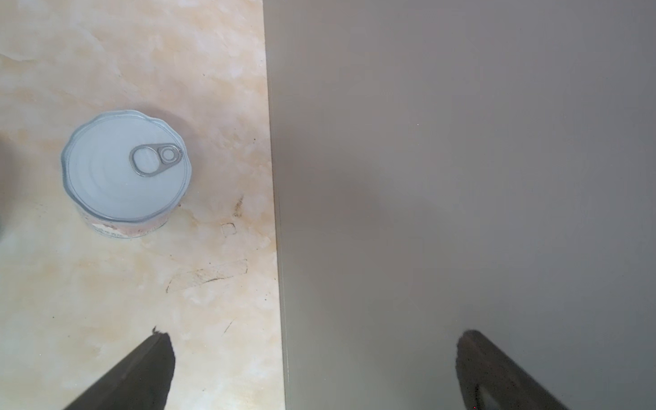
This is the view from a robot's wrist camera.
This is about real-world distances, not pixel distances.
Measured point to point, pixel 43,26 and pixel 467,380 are 355mm apart.
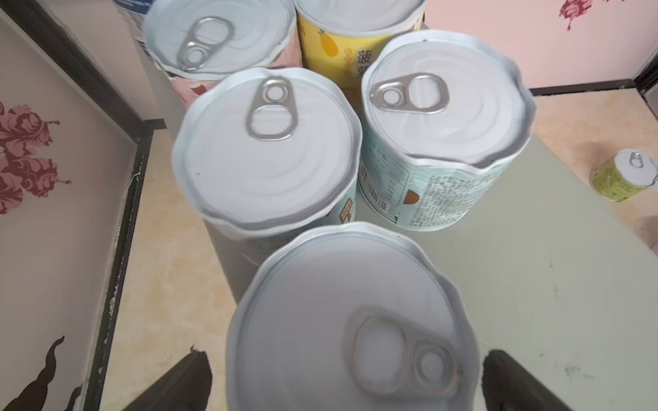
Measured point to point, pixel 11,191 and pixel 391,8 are 549mm apart.
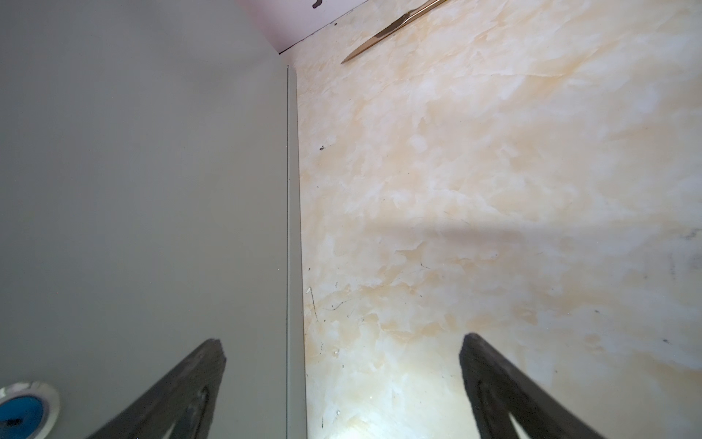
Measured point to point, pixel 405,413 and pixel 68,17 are 350mm apart.
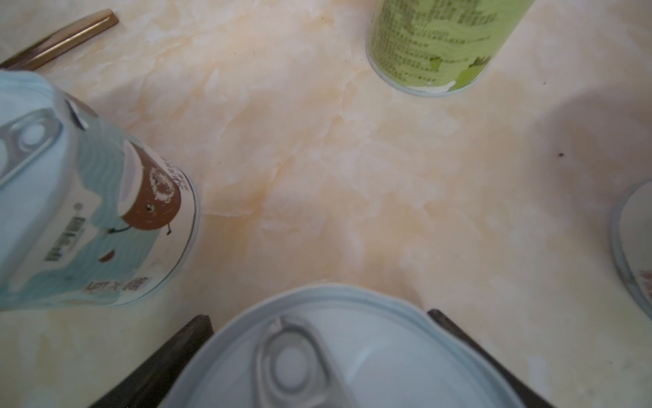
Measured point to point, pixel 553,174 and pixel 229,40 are 204mm apart.
